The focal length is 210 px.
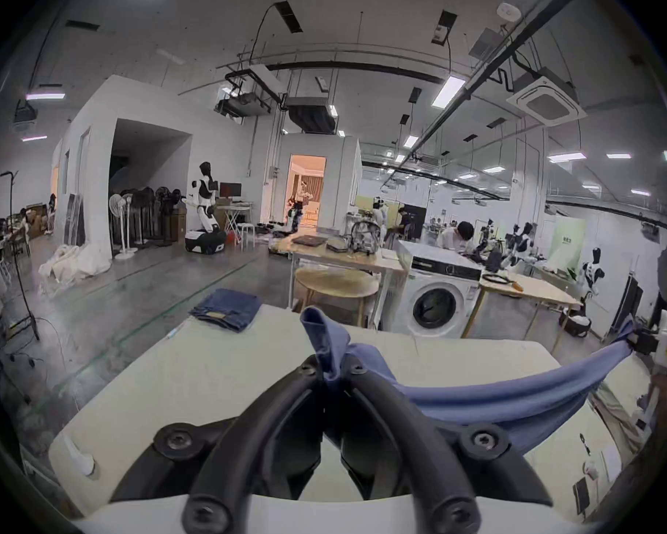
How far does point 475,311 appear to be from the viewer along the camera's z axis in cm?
147.9

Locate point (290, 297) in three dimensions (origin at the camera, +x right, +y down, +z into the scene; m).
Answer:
(-0.402, 0.281, 1.896)

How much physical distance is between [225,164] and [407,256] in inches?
210.54

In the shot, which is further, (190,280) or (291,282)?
(190,280)

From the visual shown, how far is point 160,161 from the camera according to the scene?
137.87 inches

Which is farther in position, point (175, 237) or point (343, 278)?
point (175, 237)

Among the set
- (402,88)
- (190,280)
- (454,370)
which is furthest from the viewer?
(402,88)

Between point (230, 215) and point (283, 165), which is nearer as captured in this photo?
point (230, 215)

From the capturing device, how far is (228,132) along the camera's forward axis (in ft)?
14.322

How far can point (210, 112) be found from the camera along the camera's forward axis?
3529mm

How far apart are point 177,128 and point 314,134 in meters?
3.981

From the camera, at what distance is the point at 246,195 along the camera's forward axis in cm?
557.7

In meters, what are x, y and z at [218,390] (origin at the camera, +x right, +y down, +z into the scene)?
(-0.335, 0.365, 0.481)

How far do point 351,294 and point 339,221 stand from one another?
4930 millimetres

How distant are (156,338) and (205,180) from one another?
270.8 centimetres

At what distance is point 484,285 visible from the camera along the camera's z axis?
135.7cm

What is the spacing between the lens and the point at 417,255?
1.372 m

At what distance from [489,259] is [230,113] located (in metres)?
6.774

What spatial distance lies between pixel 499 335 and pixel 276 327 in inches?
109.88

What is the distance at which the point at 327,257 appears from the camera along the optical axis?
1.477m

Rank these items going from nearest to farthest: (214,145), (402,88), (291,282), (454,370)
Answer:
(454,370) < (291,282) < (214,145) < (402,88)

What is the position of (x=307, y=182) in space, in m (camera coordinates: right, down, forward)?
(-0.834, -2.746, 6.426)

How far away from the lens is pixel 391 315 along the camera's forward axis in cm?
160.1
